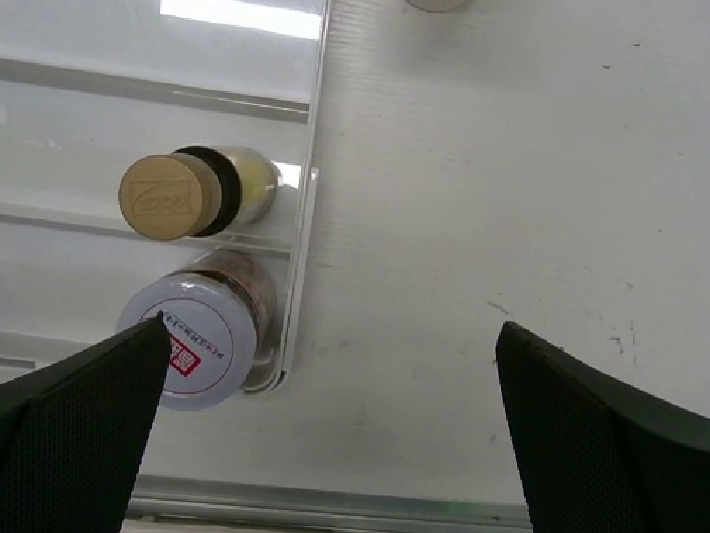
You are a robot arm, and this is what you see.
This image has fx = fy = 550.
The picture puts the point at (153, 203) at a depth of 17.6 centimetres.
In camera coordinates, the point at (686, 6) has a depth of 32.8 centimetres.
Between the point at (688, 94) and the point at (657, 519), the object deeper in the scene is the point at (688, 94).
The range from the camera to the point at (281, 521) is 37.9 centimetres.
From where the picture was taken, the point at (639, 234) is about 35.3 centimetres away.
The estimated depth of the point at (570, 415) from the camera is 9.9 centimetres.
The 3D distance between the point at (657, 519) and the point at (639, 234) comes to 32.2 centimetres.
